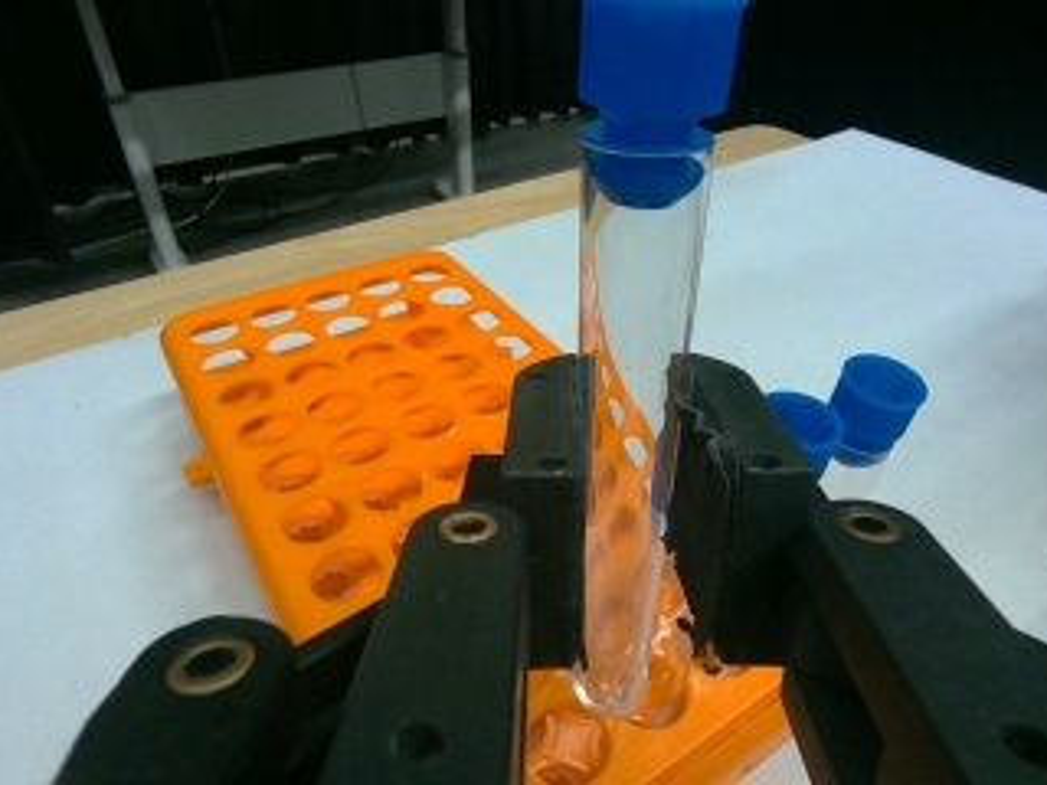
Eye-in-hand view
For it to be horizontally centred in the picture, the matt blue plastic cap seen at <878, 390> would have to travel to the left.
The horizontal direction the matt blue plastic cap seen at <878, 390> must move in the image to reach the blue-capped test tube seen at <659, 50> is left.
the on-screen vertical direction for getting the blue-capped test tube to the matt blue plastic cap seen at <878, 390> is down
the depth move for the blue-capped test tube to reach the matt blue plastic cap seen at <878, 390>, relative to the camera, is farther
